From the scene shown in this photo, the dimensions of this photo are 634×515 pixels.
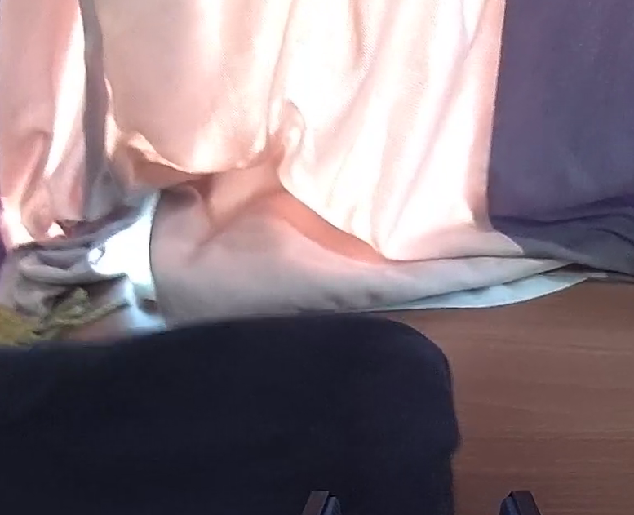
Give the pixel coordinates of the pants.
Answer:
[185,451]

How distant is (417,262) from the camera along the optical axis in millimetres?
436

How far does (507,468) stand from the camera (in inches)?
10.59

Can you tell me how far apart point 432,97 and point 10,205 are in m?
0.47

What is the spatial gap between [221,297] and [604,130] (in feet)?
1.12

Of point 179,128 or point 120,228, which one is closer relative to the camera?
point 179,128

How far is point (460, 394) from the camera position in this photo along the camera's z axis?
33.1 centimetres

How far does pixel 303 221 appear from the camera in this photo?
453mm

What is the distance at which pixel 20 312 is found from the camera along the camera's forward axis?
0.48 metres

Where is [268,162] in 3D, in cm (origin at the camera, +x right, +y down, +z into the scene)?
(-4.3, -8.3, 43.6)

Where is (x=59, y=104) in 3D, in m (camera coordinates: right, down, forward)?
(-0.248, -0.155, 0.421)

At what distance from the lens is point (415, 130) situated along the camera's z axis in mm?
370

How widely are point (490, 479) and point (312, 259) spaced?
0.779ft

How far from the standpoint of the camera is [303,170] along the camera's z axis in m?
0.41

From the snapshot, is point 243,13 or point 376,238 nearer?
point 243,13

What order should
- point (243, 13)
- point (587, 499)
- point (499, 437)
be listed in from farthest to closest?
point (243, 13) → point (499, 437) → point (587, 499)

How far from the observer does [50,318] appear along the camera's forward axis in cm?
48.6

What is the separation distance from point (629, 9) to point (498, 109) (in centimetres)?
14.4
